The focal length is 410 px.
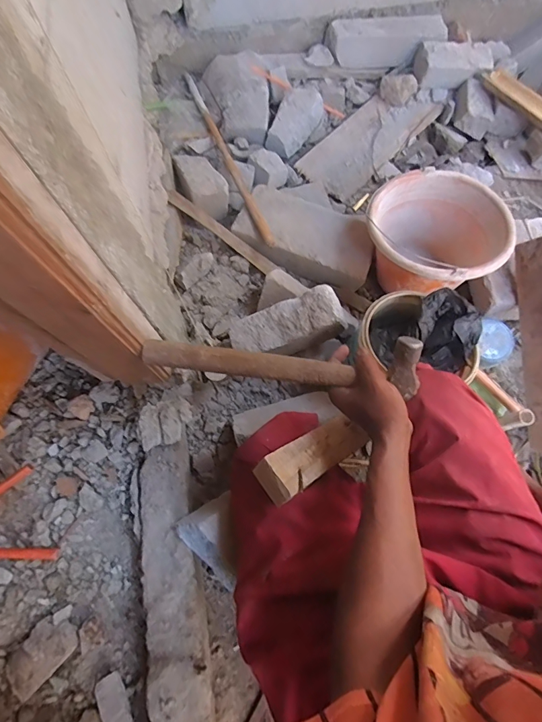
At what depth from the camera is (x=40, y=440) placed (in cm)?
71.8

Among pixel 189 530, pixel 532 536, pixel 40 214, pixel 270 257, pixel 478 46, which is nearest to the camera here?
pixel 40 214

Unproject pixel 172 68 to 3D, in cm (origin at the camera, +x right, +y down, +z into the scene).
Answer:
(-24.3, -72.1, 101.0)

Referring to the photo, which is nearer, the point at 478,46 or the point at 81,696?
the point at 81,696

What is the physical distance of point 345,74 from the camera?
1004mm

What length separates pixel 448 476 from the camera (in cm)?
45.2

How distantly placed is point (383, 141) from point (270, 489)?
868 millimetres

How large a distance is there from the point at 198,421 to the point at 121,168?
16.95 inches

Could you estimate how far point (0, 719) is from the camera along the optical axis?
610 millimetres

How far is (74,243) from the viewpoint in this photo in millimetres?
339

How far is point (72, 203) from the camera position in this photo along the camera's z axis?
33.9cm

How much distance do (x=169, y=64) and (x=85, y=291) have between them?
0.929 m

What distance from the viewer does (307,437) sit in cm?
55.1

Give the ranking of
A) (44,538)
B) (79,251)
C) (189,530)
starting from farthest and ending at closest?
(44,538), (189,530), (79,251)

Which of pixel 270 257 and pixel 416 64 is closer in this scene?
pixel 270 257

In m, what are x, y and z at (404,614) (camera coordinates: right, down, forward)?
(0.111, 0.210, 0.339)

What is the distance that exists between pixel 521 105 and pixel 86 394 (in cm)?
110.8

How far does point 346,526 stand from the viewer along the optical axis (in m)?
0.483

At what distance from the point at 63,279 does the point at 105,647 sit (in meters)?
0.606

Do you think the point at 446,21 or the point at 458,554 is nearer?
the point at 458,554

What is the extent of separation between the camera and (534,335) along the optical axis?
2.445ft

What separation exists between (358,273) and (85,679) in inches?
32.36

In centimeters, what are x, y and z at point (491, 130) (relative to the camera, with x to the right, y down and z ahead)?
(53.2, -55.5, 98.6)
